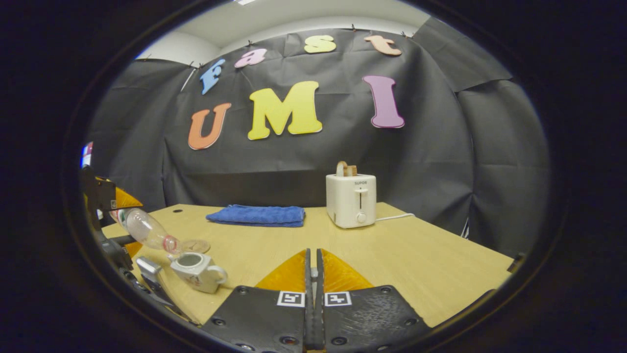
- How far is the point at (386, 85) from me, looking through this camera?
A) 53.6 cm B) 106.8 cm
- A)
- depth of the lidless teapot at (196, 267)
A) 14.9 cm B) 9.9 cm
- A)
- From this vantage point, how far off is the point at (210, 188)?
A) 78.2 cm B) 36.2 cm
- A)
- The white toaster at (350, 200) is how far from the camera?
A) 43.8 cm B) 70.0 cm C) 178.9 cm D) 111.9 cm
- A)
